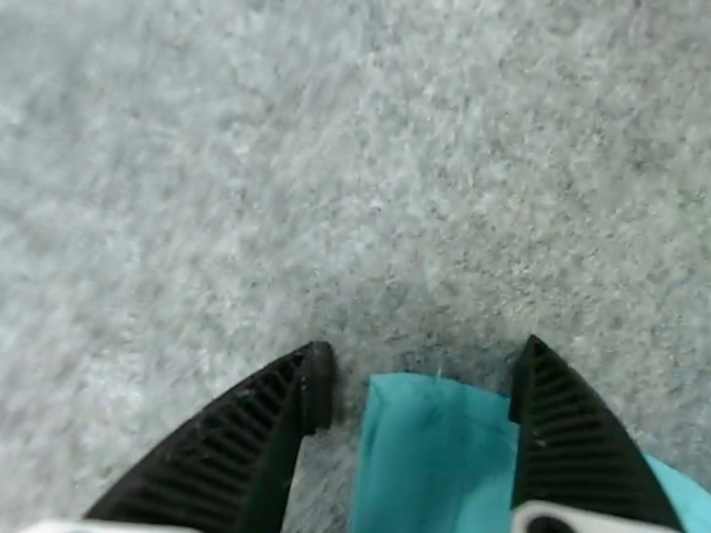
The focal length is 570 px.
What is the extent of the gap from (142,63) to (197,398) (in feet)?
0.22

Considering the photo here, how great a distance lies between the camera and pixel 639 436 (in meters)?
0.14

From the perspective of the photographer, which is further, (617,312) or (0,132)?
(617,312)

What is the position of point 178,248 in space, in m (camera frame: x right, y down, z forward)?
(-0.035, -0.004, 0.114)

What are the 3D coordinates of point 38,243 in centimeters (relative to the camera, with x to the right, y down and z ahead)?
(-6.0, -0.4, 11.0)

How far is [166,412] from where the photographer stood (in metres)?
0.12

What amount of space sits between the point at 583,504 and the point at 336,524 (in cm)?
6.9

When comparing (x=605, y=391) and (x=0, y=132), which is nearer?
(x=0, y=132)

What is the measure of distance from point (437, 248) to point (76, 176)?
73 mm

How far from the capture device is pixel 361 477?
128 millimetres

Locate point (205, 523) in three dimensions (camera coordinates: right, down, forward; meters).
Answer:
(-0.021, 0.035, 0.080)

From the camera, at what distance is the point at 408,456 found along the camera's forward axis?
0.13 meters

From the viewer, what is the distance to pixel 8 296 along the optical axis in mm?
111

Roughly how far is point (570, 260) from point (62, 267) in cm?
10.7

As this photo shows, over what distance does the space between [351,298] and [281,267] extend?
0.02m

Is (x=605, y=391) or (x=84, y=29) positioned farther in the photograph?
(x=605, y=391)

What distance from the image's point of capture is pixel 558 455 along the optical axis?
92 millimetres

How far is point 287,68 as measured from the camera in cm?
10.8

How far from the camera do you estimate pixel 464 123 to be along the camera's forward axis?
11.9cm

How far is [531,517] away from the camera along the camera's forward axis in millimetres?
77

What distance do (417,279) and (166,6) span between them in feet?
0.23
